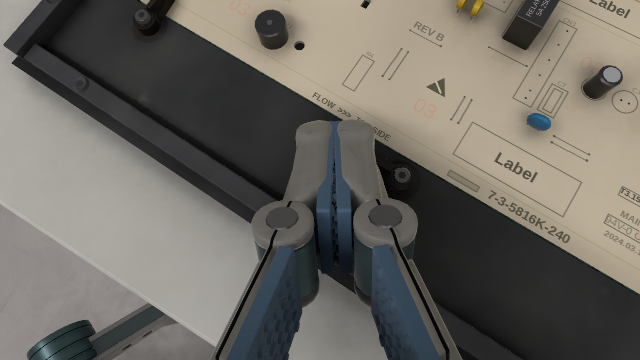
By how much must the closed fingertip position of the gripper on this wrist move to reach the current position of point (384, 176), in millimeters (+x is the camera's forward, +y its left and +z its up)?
(17, -18, 0)

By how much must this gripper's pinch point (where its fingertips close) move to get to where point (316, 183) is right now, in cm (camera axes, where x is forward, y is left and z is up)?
(-2.4, 0.6, -0.2)

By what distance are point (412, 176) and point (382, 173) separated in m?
0.01

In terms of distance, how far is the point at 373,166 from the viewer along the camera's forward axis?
0.392 ft

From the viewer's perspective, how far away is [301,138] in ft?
0.43

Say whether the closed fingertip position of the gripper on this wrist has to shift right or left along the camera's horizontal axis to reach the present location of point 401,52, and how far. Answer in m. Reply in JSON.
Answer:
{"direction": "right", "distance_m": 0.027}

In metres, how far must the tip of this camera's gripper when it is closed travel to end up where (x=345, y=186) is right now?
0.02

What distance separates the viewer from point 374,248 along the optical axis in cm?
9.4

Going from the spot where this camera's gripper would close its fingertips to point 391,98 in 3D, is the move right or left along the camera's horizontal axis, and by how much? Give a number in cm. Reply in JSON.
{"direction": "right", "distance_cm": 2.2}

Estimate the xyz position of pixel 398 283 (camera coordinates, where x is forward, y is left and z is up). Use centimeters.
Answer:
(8.6, -1.6, -2.1)

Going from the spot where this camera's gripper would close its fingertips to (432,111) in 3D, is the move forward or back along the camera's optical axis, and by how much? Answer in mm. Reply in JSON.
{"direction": "forward", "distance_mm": 26}

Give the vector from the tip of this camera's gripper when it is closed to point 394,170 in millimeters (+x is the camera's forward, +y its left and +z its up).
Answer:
(15, -21, 2)

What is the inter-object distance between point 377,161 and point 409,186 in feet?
0.05

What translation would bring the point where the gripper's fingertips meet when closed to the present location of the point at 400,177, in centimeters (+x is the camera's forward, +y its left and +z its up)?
(1.3, -2.3, -0.1)

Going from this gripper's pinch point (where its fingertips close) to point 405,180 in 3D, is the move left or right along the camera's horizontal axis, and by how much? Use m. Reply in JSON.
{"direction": "right", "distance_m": 0.024}

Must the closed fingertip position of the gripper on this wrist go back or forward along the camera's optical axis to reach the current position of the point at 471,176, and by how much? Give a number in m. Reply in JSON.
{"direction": "forward", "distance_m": 0.019}

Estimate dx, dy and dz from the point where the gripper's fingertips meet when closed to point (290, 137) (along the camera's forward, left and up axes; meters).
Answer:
(0.027, 0.016, 0.015)

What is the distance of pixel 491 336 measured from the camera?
0.14m

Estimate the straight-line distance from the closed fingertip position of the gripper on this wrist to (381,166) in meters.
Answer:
0.02
